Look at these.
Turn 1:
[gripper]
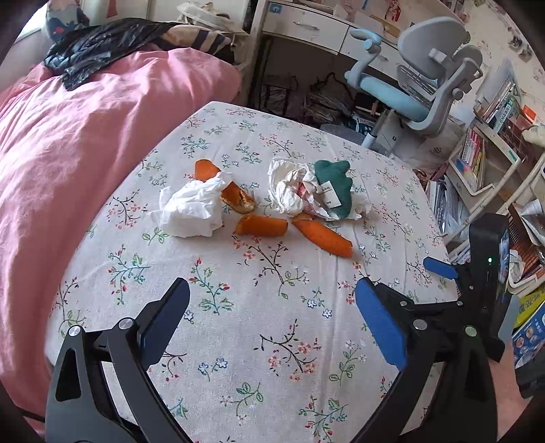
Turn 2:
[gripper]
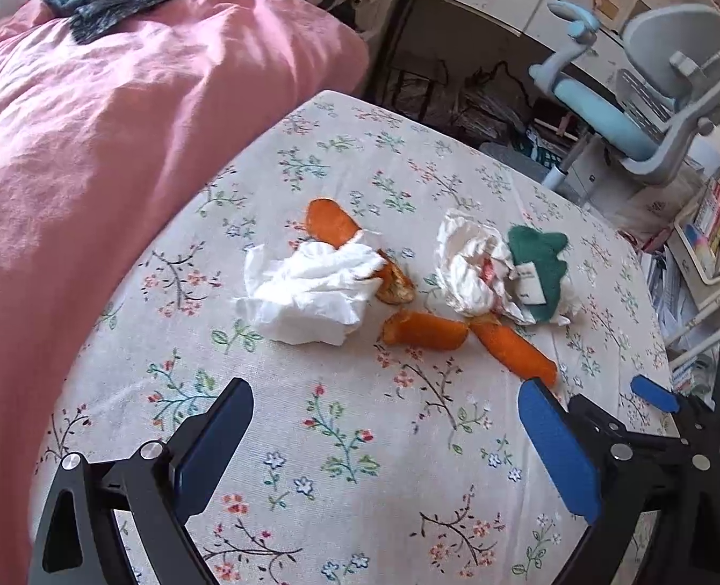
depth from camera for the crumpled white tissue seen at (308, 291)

Looks like 14.5 centimetres.

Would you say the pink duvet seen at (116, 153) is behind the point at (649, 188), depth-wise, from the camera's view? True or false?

False.

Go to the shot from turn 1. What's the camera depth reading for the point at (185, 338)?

13.6 centimetres from the camera.

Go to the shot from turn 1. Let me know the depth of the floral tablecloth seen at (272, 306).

It's 17.3 centimetres away.

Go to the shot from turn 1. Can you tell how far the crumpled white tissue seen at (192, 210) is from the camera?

It's roughly 16.0 centimetres from the lens.

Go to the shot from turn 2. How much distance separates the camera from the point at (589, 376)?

I'd say 22.0 centimetres.

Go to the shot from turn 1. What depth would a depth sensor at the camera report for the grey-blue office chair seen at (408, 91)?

Roughly 53.3 centimetres from the viewpoint.

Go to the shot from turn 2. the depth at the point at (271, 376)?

16.3 centimetres from the camera.

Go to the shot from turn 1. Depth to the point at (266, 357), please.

Around 14.4 centimetres.

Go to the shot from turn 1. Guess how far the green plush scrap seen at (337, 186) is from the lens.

Roughly 22.7 centimetres from the viewpoint.

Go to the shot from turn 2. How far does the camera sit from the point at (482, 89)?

Roughly 119.7 centimetres.

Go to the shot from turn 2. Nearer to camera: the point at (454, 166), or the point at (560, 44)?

That would be the point at (454, 166).

